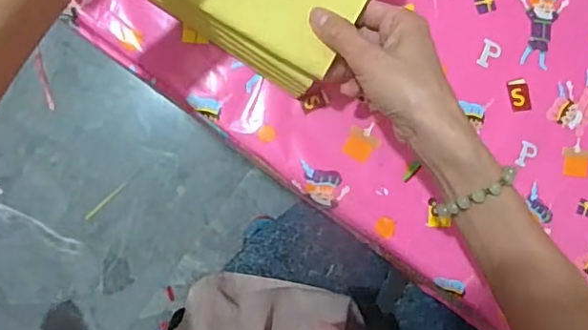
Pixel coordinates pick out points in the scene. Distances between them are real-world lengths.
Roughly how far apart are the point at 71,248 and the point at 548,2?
102.9cm

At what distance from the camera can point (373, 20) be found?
0.379 meters

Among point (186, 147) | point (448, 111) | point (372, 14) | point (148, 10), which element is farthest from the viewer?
point (186, 147)

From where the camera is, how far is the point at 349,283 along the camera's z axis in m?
0.607

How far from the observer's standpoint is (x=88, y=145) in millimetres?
1174

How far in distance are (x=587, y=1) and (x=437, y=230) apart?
24.6 centimetres

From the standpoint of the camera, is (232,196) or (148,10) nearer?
(148,10)

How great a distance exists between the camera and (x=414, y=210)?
451mm

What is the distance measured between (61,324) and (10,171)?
32.0cm

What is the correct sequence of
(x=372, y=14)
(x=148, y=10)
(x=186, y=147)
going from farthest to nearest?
(x=186, y=147), (x=148, y=10), (x=372, y=14)

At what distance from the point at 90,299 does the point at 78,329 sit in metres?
0.060

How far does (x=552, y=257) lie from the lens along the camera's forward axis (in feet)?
1.027

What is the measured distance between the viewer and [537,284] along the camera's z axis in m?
0.322

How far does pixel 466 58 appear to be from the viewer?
45.2 centimetres

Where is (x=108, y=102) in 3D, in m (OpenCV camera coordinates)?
(-0.374, -0.130, 1.169)

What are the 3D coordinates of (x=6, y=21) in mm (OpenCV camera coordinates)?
(-135, -69, 276)

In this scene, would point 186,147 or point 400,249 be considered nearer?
point 400,249

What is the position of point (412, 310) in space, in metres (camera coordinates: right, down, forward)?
(0.146, 0.176, 0.661)

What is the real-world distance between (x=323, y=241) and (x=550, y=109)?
0.929 feet

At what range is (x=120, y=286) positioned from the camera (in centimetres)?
117.5

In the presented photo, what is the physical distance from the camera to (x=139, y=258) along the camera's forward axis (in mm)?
1182

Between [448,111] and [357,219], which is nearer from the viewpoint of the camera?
[448,111]

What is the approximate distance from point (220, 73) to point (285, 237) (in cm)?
24.1
